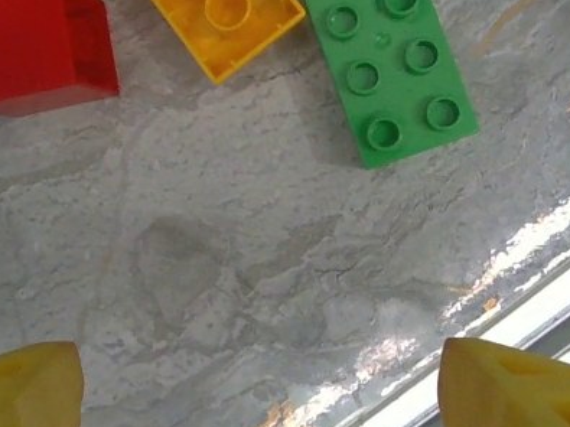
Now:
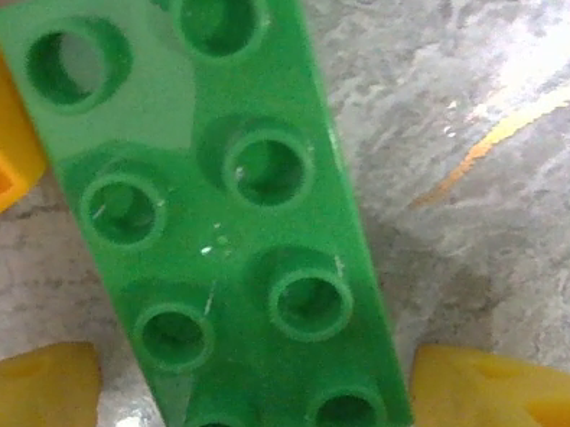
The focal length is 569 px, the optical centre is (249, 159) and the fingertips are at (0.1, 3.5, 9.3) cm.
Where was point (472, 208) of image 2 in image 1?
[498, 56]
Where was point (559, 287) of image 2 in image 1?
[553, 97]
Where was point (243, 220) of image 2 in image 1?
[392, 28]
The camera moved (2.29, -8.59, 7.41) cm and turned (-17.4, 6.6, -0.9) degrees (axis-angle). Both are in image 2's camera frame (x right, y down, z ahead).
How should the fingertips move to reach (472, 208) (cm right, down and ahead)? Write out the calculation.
Same point in image 1: (498, 56)
Lens distortion: small
With the camera's turn undone = (498, 56) rotated by (17.4, -6.6, 0.9) degrees = (448, -126)
Shift in y = -126 - 208 = -334 px
Pixels from centre = -126 - 159 = -285 px
Depth = (focal length * move down - pixels from centre * move ahead) / shift = (569 * (-8.59) - (-285) * 7.41) / (-334) = (-4887.71 - (-2111.85)) / (-334) = -2775.86 / (-334) = 8.3 cm
Right of the camera = (x - centre x) * depth / focal length = (472 - 249) * 8.3 / 569 = 3.3 cm
Down from the camera = (y - centre y) * depth / focal length = (208 - 159) * 8.3 / 569 = 0.7 cm
From the fingertips = (right, down, depth) - fingertips = (3.3, 0.7, 8.3) - (0.1, 3.5, 9.3) = (3.2, -2.8, -1.0) cm
Between the fingers? no
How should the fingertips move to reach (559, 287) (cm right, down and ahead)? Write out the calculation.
Same point in image 1: (553, 97)
Lens distortion: small
With the camera's turn undone = (553, 97) rotated by (17.4, -6.6, 0.9) degrees = (496, -76)
Shift in y = -76 - 287 = -363 px
Pixels from centre = -76 - 159 = -235 px
Depth = (focal length * move down - pixels from centre * move ahead) / shift = (569 * (-8.59) - (-235) * 7.41) / (-363) = (-4887.71 - (-1741.35)) / (-363) = -3146.36 / (-363) = 8.7 cm
Right of the camera = (x - centre x) * depth / focal length = (559 - 249) * 8.7 / 569 = 4.7 cm
Down from the camera = (y - centre y) * depth / focal length = (287 - 159) * 8.7 / 569 = 2.0 cm
From the fingertips = (right, down, depth) - fingertips = (4.7, 2.0, 8.7) - (0.1, 3.5, 9.3) = (4.6, -1.5, -0.6) cm
Between the fingers? maybe
